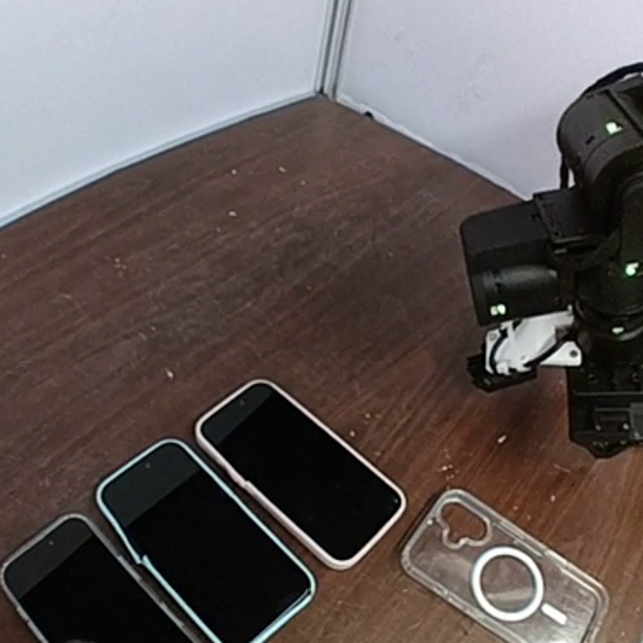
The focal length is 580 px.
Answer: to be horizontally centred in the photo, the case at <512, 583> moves left.
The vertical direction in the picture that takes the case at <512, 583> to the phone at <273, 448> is up.
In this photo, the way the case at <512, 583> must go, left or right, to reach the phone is left.
